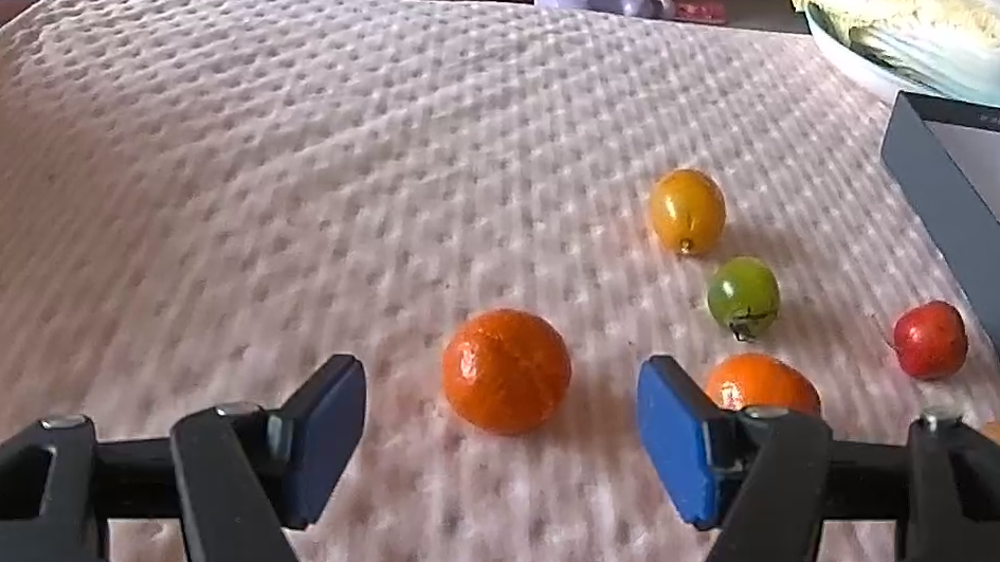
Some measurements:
### Real-world size check: is the green tomato located at (743, 295) or the orange stemmed persimmon-like fruit located at (507, 358) larger?
Options: the orange stemmed persimmon-like fruit | the green tomato
the orange stemmed persimmon-like fruit

### Is the orange stemmed persimmon-like fruit located at (507, 358) to the left or right of the green tomato located at (743, 295) in the image?
Options: left | right
left

### Versus the red fruit located at (930, 339), is the orange stemmed persimmon-like fruit located at (507, 358) further right or further left in the image?
Options: right | left
left

